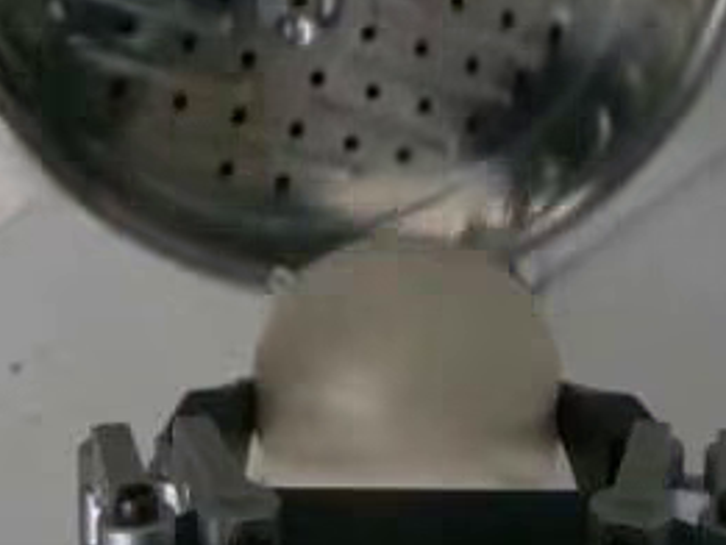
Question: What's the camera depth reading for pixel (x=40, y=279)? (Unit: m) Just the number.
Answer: 0.509

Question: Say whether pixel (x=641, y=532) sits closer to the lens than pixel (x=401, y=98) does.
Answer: Yes

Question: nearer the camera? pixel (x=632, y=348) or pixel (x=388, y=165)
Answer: pixel (x=388, y=165)

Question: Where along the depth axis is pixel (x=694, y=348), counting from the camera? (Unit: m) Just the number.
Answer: 0.659

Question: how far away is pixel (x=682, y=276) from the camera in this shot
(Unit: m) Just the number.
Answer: 0.628

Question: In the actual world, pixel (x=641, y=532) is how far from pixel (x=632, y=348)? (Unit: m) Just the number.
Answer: 0.512

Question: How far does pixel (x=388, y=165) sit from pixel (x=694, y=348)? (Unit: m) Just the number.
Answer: 0.380

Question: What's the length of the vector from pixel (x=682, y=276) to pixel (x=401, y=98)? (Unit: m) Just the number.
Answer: 0.344

